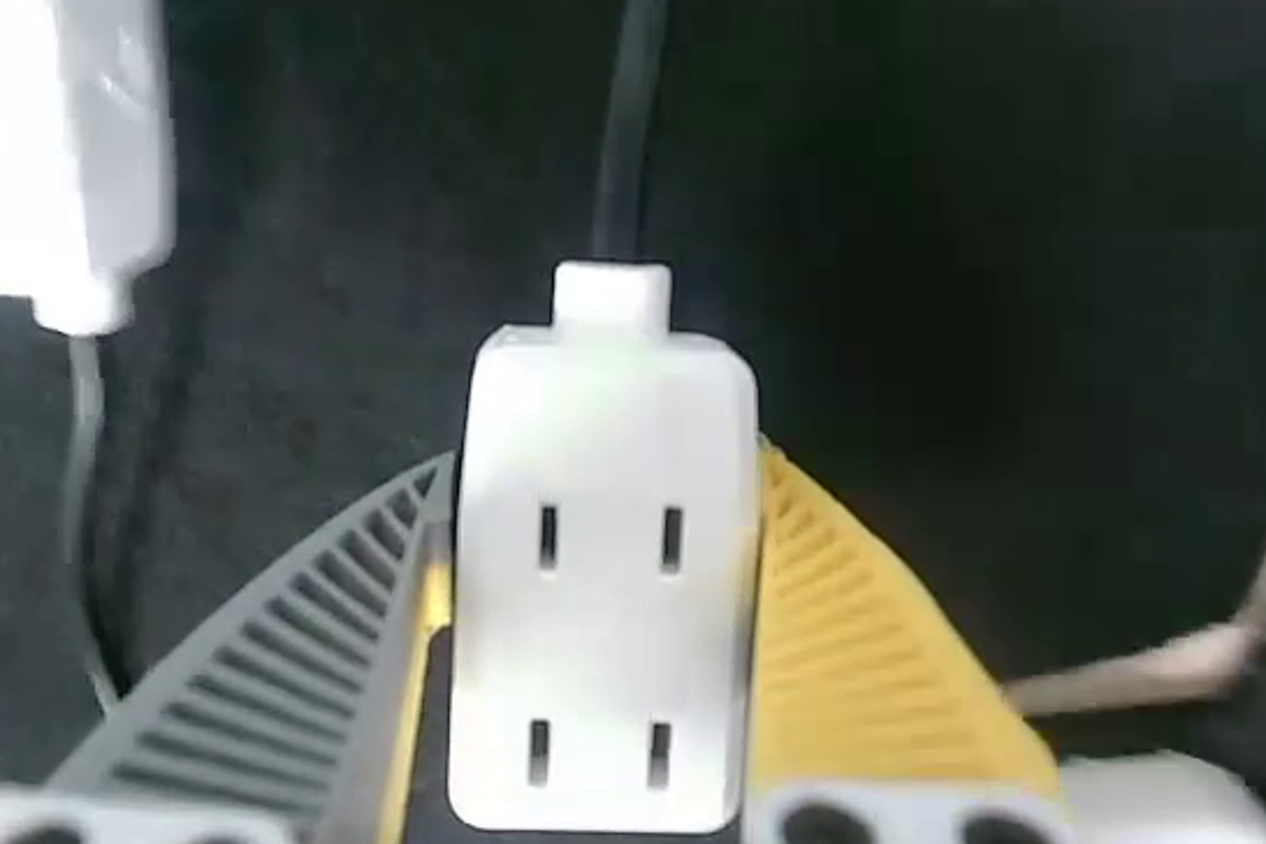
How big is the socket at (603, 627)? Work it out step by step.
Physical span ≈ 6.3 cm
Opposite edges: (598, 830), (614, 262)
Span in pixels = √((614 - 598)² + (830 - 262)²) = 568 px
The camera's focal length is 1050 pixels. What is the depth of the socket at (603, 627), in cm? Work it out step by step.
Depth = focal length · physical span / span in pixels = 1050 · 6.3 / 568 = 11.6 cm
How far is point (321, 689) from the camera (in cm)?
9.0
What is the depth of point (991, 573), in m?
0.160
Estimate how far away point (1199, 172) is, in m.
0.142
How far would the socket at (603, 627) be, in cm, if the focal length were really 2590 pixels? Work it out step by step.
Depth = focal length · physical span / span in pixels = 2590 · 6.3 / 568 = 28.7 cm
